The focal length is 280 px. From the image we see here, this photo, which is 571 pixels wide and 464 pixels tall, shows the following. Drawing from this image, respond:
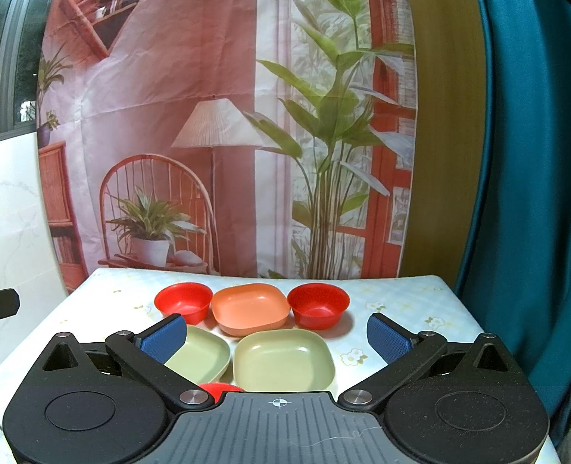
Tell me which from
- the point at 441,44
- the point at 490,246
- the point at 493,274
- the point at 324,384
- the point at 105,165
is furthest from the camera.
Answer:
the point at 105,165

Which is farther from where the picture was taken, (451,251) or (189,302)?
(451,251)

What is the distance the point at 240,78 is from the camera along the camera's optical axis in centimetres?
61.1

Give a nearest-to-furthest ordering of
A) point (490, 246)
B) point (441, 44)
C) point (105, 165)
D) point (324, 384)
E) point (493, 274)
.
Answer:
point (324, 384) → point (493, 274) → point (490, 246) → point (441, 44) → point (105, 165)

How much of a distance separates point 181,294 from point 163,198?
324 mm

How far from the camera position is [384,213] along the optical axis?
0.688 metres

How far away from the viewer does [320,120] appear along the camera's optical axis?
2.076 feet

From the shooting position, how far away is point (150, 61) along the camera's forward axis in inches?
23.76

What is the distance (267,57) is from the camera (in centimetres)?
58.8

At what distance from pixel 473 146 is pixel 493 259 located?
365 millimetres

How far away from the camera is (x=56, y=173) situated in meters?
0.734

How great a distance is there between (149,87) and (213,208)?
398 millimetres

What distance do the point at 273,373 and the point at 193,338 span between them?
0.521ft

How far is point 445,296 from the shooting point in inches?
23.56

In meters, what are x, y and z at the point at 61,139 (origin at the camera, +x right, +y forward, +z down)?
(-0.765, 0.692, -0.337)

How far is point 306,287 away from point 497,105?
70.2 cm

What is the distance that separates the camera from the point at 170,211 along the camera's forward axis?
0.751 metres

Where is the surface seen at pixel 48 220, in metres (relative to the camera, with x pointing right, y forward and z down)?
(-0.928, 0.802, -0.066)

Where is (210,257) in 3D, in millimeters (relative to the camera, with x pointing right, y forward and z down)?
(-218, 793, 73)

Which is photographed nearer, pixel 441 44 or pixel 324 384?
pixel 324 384

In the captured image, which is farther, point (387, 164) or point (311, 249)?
point (311, 249)

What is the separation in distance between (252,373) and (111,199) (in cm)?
70.0

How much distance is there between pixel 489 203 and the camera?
55.4cm
